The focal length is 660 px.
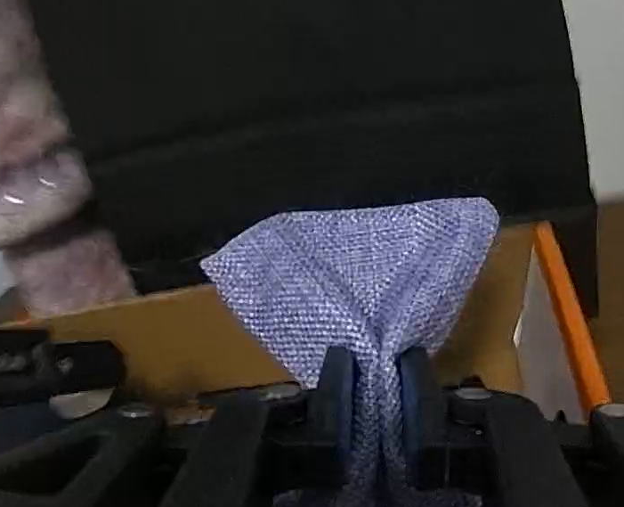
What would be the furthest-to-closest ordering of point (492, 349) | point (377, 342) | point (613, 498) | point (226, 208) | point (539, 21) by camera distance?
point (226, 208)
point (492, 349)
point (539, 21)
point (377, 342)
point (613, 498)

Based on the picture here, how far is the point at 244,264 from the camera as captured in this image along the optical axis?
6.19 inches

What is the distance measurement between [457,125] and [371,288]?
0.146 m

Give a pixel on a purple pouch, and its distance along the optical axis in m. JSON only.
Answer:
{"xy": [365, 268], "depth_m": 0.148}

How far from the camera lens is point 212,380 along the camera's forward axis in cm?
33.4

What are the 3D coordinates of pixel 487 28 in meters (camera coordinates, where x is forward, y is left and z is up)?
(0.239, -0.067, 0.087)

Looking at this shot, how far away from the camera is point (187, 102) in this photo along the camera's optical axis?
0.300 m

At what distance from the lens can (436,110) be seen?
0.268 meters

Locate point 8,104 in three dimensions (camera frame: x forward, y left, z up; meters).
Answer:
(0.332, 0.169, 0.078)

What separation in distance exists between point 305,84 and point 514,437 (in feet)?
0.730

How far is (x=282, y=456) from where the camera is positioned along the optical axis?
0.089 m

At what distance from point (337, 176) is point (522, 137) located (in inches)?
3.39

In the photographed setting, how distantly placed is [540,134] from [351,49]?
8.6 centimetres

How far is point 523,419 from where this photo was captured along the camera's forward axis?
0.292ft

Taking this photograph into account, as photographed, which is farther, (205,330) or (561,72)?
(205,330)

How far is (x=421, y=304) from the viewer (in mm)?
139

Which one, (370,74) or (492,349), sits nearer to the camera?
(370,74)

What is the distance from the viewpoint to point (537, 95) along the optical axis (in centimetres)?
24.8
